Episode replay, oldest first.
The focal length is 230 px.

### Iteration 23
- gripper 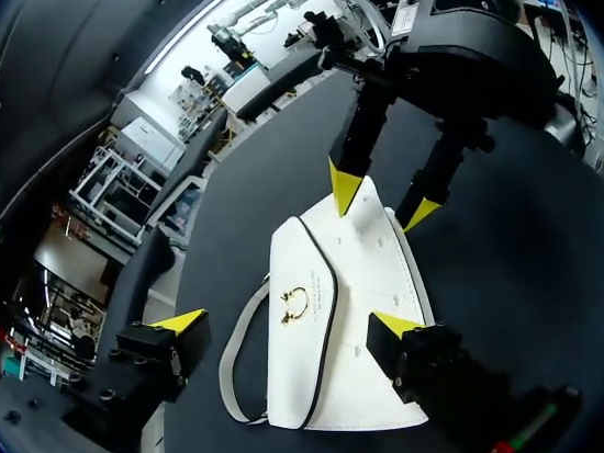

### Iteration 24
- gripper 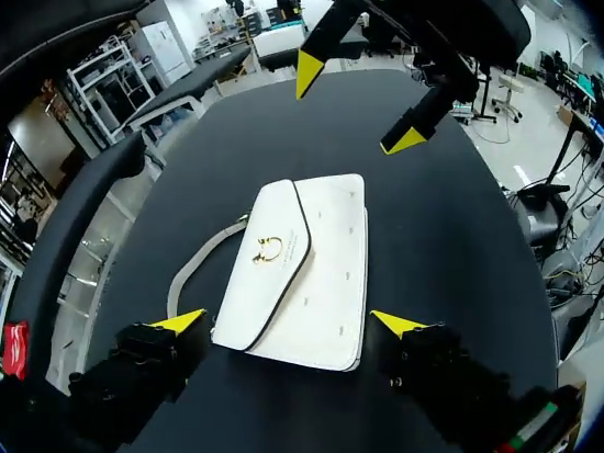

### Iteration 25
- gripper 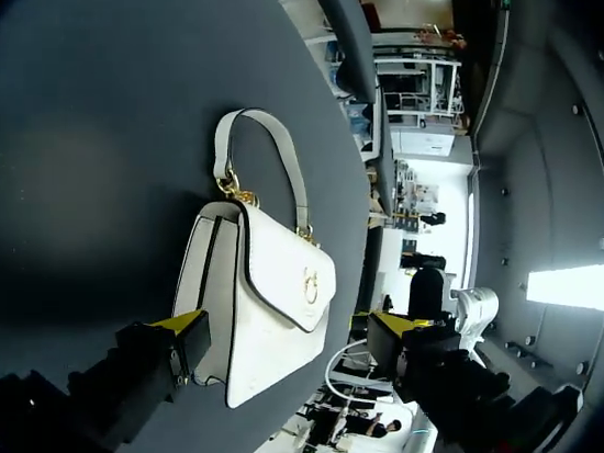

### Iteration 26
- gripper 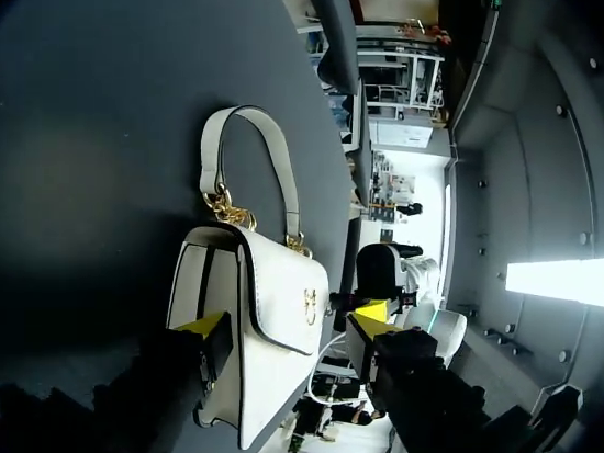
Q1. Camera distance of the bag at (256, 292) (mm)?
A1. 110 mm

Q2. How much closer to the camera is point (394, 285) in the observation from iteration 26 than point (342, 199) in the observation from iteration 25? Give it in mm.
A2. 183 mm

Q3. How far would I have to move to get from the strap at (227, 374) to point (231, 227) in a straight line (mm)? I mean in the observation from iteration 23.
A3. 293 mm

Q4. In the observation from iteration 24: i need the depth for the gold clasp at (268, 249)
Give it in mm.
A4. 223 mm

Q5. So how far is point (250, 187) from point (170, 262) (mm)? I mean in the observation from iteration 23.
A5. 861 mm

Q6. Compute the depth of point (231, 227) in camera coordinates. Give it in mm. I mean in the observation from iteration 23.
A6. 460 mm

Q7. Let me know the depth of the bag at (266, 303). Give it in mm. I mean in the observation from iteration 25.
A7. 145 mm

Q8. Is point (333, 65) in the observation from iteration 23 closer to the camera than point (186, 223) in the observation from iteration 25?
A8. yes

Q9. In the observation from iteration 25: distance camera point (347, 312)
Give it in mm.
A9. 695 mm

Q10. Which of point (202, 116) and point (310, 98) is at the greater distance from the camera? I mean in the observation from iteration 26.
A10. point (310, 98)

